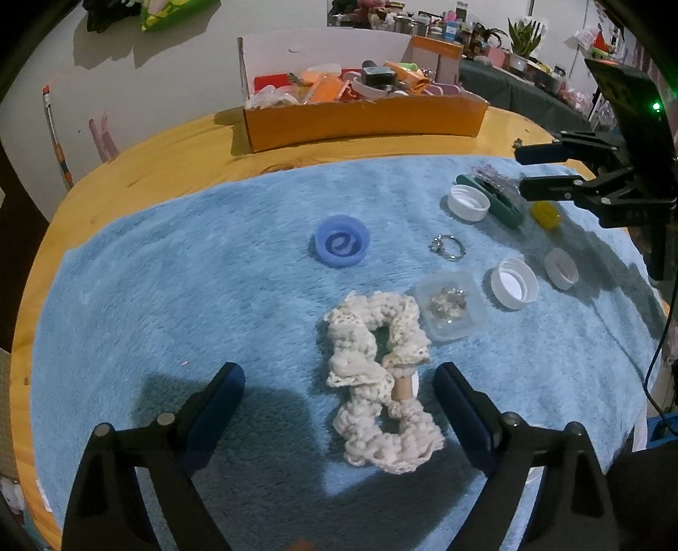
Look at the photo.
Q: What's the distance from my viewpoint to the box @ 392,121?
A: 21.7 centimetres
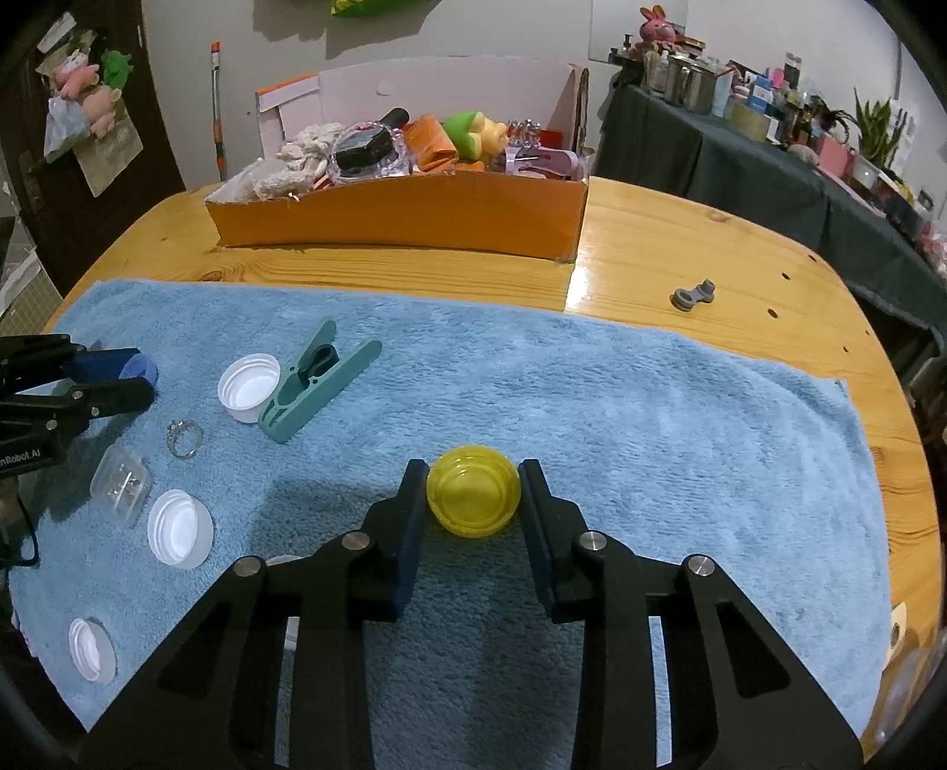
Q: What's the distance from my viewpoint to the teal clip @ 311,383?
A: 13.8 centimetres
